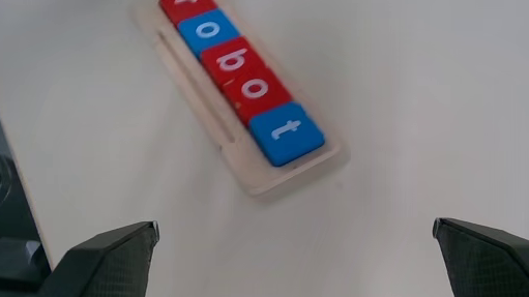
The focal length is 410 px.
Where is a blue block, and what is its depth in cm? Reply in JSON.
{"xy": [283, 130], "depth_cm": 23.5}
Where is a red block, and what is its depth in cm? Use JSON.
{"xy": [192, 1], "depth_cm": 29.2}
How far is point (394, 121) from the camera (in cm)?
24.0
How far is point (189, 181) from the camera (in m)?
0.225
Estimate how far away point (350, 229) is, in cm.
20.8
